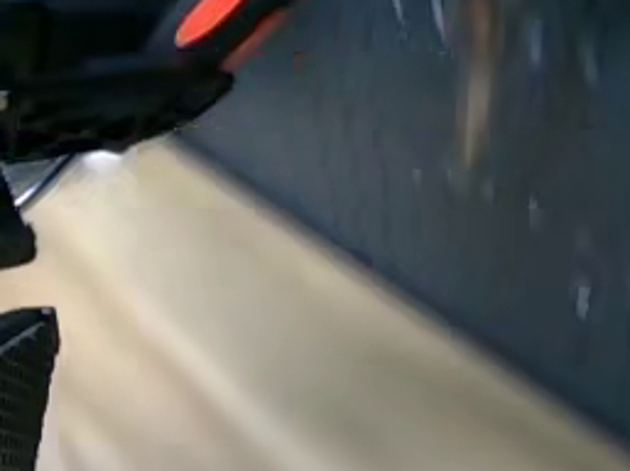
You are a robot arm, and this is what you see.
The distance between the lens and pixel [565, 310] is 36.6 centimetres.
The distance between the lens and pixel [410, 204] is 42.9 centimetres.
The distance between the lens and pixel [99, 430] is 43.2 centimetres.
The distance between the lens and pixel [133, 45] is 28.8 centimetres.
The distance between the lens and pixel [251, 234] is 53.7 centimetres.
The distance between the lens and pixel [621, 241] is 32.0 centimetres.
